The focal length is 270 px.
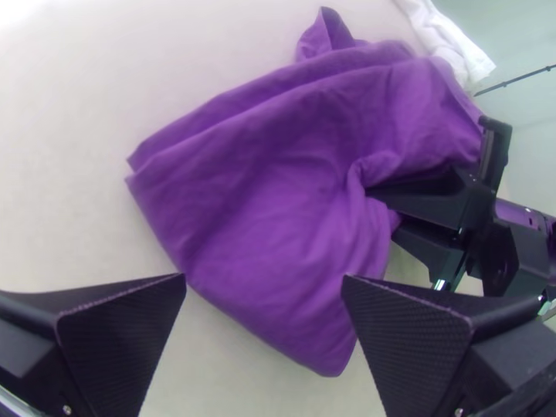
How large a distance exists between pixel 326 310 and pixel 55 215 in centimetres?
15.6

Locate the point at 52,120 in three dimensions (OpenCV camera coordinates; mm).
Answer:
(-131, -53, 107)

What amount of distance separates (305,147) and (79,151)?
0.131 meters

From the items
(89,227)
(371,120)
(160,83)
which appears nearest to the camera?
(89,227)

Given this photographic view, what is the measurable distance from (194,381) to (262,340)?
0.050 metres

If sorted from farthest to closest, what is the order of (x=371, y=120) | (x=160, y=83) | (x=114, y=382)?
(x=371, y=120) → (x=160, y=83) → (x=114, y=382)

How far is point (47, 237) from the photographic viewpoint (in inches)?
4.02

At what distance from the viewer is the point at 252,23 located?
18.1 centimetres

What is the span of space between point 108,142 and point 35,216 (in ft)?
0.199

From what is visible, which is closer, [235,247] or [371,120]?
[235,247]

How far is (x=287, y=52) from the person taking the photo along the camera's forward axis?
192 millimetres

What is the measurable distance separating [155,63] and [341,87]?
0.401 feet

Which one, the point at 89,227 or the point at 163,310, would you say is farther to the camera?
the point at 89,227

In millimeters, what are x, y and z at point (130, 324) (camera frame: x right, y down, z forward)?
(-42, 33, 62)

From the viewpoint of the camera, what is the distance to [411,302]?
6.2 centimetres

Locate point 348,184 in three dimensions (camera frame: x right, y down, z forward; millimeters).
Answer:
(45, -15, 164)

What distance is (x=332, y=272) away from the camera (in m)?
0.140

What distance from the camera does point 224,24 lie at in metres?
0.169

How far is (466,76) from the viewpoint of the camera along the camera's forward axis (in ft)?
1.007

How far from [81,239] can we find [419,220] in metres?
0.225

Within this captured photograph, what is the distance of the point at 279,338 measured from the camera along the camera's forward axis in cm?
13.1

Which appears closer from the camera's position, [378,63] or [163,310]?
[163,310]

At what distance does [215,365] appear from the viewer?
13.7 cm
